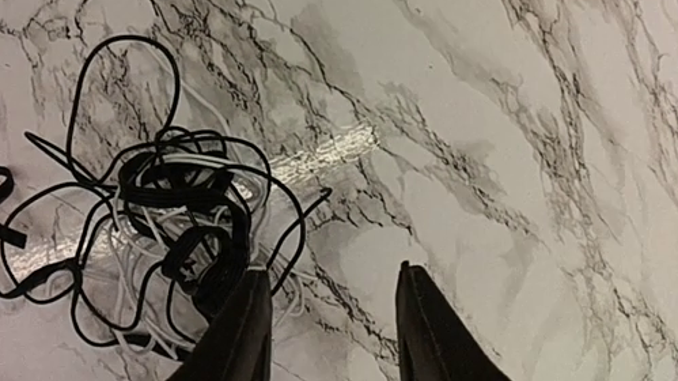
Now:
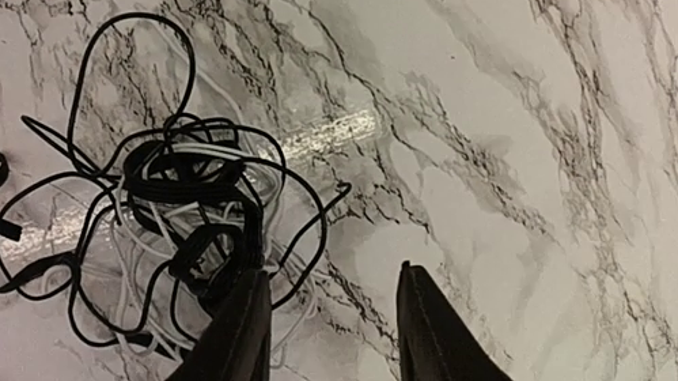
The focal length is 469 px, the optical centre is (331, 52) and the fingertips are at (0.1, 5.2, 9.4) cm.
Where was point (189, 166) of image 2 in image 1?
[180, 175]
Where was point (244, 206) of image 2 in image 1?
[232, 211]
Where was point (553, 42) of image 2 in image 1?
[531, 48]
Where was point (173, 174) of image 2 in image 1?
[166, 184]
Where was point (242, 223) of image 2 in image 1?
[231, 228]
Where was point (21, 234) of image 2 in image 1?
[26, 242]
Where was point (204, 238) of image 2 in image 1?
[192, 240]
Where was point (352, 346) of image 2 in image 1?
[341, 344]
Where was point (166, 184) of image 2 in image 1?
[158, 191]
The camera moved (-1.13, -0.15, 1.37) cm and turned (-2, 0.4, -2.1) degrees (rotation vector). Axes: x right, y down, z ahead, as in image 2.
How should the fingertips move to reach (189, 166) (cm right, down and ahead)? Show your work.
Match in image 1: (180, 175)
Lens distortion: too large to triangulate
Depth ≈ 16.8 cm
Right of the camera ≈ -5.4 cm
Down from the camera ≈ 4.3 cm
From the fingertips = (right, down, depth) - fingertips = (-5.4, 4.3, 16.8) - (0.1, 5.2, 9.4) = (-5.5, -0.9, 7.4) cm
Would closing now pinch that exact spot? no
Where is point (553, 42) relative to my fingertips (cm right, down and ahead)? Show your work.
Match in image 1: (531, 48)
Lens distortion: too large to triangulate
Depth ≈ 26.9 cm
Right of the camera ≈ 13.8 cm
Down from the camera ≈ -0.6 cm
From the fingertips = (right, down, depth) - fingertips = (13.8, -0.6, 26.9) - (0.1, 5.2, 9.4) = (13.7, -5.8, 17.5) cm
Would closing now pinch that exact spot? no
